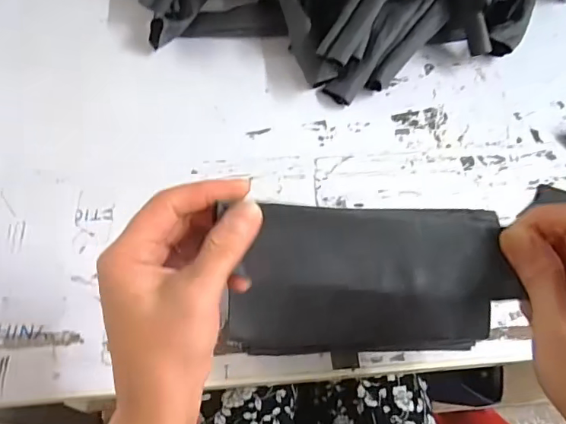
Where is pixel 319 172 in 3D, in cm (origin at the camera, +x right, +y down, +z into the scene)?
(3.6, -3.9, 48.0)

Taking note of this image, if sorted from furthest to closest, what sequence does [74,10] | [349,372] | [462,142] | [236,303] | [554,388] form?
1. [74,10]
2. [462,142]
3. [349,372]
4. [236,303]
5. [554,388]

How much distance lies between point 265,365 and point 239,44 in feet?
1.19

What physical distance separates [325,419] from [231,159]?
1.025 feet

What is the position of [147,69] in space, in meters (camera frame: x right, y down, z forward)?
(-0.152, -0.160, 0.546)

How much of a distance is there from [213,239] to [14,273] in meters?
0.26

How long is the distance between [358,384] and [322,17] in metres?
0.40

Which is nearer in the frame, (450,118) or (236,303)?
(236,303)

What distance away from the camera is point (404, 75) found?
1.775 feet

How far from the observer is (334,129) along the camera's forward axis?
1.657 ft

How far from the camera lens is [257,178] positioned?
1.554ft

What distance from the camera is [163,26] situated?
0.53 meters

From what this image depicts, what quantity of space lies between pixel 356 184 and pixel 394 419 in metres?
0.25

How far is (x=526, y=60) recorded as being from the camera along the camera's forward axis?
548 millimetres

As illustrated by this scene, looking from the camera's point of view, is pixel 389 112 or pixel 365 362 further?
pixel 389 112

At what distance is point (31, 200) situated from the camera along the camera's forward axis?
18.07 inches

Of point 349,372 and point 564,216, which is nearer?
point 564,216

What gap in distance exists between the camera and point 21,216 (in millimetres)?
449

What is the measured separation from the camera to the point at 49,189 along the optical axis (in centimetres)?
46.5

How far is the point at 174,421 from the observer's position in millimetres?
253

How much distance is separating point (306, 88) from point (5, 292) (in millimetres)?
350

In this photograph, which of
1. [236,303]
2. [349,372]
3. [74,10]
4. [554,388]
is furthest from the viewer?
[74,10]

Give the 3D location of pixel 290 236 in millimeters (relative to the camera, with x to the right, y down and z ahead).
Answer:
(5, 14, 277)
